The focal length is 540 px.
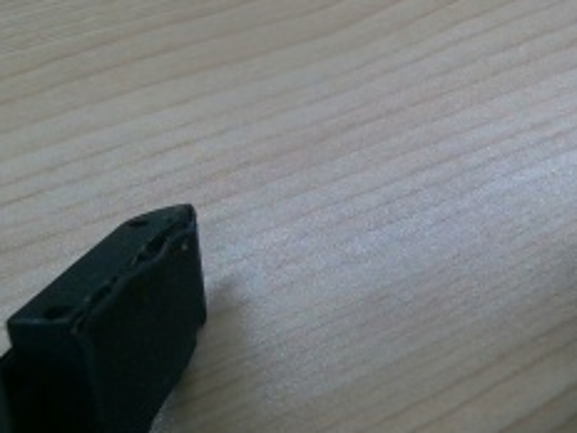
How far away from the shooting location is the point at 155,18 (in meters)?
0.144

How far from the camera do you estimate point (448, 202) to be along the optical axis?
109 millimetres

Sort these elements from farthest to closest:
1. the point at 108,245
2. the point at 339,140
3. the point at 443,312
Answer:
the point at 339,140 → the point at 443,312 → the point at 108,245

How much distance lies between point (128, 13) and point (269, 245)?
0.256ft

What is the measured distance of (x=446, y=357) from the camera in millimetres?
96

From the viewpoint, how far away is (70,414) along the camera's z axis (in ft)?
0.219

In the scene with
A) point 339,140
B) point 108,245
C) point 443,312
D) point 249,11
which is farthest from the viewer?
point 249,11

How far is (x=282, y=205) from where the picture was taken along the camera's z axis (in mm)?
114

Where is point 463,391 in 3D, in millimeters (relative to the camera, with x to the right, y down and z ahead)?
(31, 31, 93)

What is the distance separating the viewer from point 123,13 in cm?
14.6

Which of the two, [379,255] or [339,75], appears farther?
[339,75]

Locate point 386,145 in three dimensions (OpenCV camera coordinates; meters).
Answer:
(0.022, -0.016, 0.118)

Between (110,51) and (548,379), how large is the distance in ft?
0.408

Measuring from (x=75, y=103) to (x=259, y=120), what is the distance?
0.145 ft

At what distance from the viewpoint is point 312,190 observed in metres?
0.115

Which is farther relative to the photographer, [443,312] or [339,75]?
[339,75]

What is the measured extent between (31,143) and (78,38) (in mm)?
32

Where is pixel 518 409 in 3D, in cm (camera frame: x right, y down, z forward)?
(4.0, 3.4, 9.0)

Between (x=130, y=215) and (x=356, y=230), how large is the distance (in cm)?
4.7

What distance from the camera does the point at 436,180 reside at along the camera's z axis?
4.42 inches

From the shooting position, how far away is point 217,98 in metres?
0.130

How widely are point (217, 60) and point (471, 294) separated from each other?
82 millimetres
